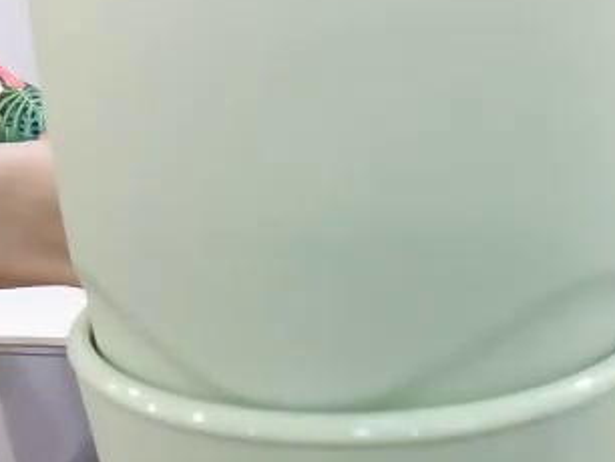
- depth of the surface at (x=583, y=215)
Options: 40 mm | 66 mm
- 66 mm
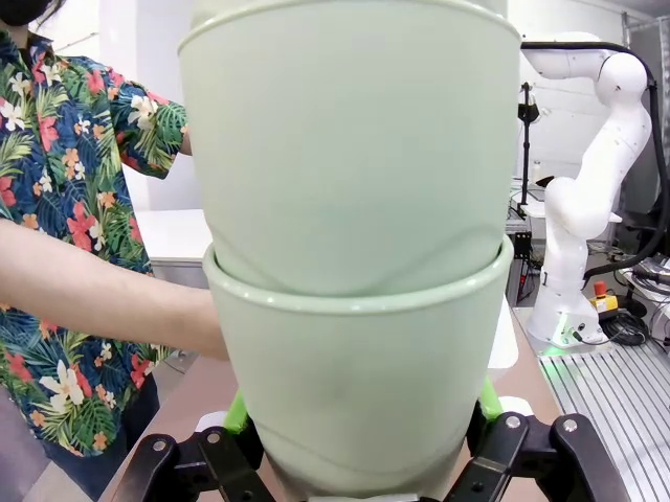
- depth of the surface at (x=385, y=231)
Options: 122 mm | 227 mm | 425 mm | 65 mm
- 65 mm
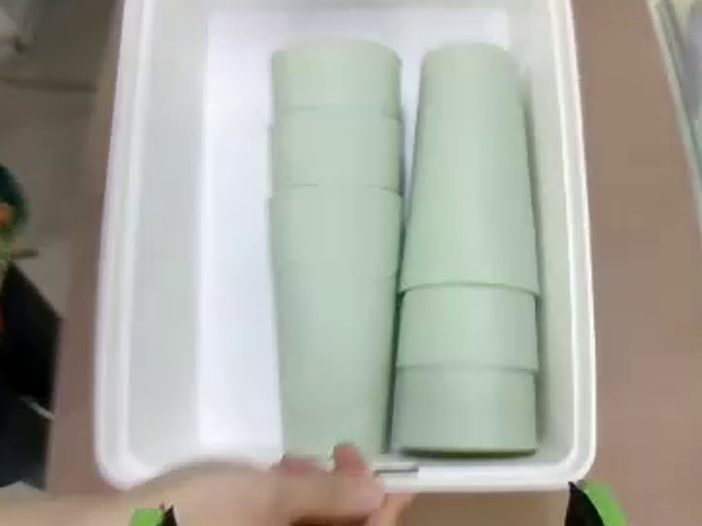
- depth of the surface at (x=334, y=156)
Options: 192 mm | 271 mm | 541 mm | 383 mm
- 383 mm
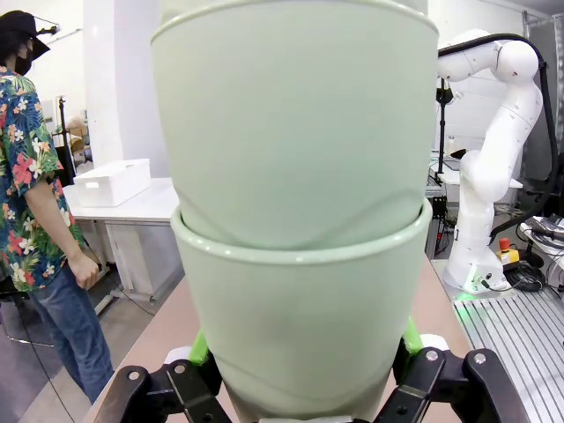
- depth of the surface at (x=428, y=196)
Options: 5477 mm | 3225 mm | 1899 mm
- 1899 mm
